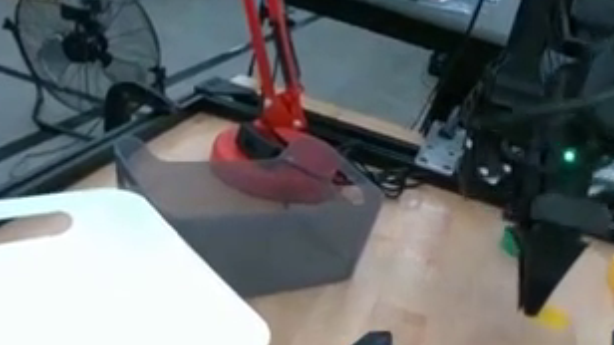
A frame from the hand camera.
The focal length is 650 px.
- Could you tell me how far apart the point at (353,326) and the point at (613,320) really are, in inches?
- roughly 10.9 inches
- How far from the camera would you say the point at (443,38) is, in inches?
- roughly 42.8 inches
- what depth is the point at (353,326) at
Measure in inches.
- roughly 20.5 inches
